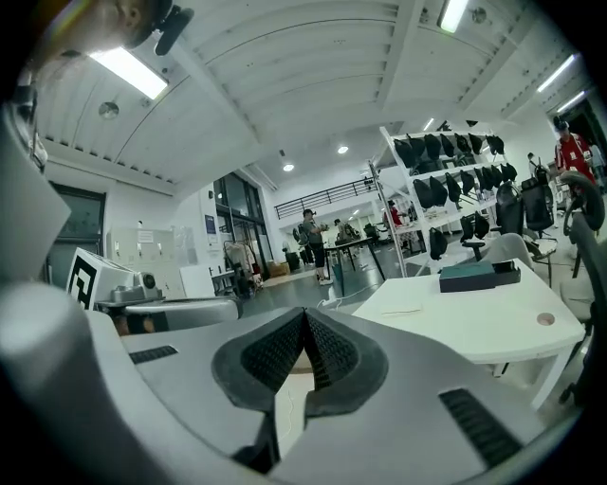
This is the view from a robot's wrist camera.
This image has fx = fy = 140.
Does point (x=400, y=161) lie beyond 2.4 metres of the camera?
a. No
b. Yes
a.
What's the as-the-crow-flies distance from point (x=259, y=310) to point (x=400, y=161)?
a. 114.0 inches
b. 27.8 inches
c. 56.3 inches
a.
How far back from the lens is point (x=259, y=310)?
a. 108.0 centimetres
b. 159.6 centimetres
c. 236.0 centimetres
c.
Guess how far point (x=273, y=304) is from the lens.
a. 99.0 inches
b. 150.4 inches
a.
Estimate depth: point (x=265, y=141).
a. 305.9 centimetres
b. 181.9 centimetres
b.
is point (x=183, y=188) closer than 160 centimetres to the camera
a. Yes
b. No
b.
